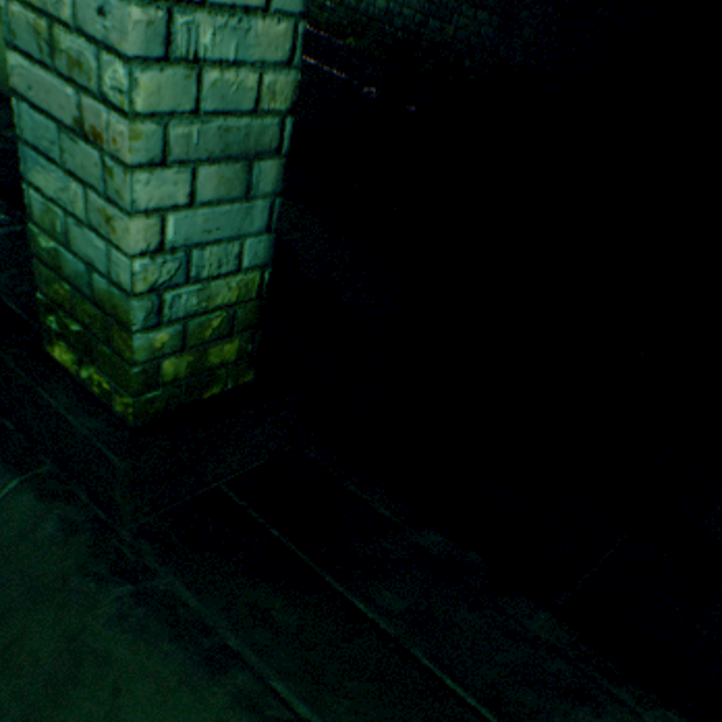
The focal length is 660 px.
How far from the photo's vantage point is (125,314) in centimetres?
157

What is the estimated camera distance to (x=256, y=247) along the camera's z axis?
1.75m

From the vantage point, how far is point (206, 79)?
1427 mm

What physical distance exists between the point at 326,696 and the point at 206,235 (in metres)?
1.09

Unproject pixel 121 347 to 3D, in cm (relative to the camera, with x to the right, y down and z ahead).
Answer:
(-57, -1, 163)

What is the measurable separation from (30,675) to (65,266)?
3.18 ft

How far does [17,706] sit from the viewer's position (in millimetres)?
1426

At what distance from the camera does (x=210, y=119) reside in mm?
1476

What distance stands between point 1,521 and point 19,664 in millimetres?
396

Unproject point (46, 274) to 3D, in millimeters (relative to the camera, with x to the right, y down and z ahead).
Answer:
(-786, -194, 1764)

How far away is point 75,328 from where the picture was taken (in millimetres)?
1754

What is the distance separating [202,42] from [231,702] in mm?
1331

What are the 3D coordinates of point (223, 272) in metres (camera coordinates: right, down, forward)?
(-0.33, -0.20, 1.71)

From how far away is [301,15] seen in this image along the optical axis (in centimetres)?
153

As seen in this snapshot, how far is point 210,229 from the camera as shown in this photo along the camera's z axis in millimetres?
1611

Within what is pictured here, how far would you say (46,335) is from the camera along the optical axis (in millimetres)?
1880
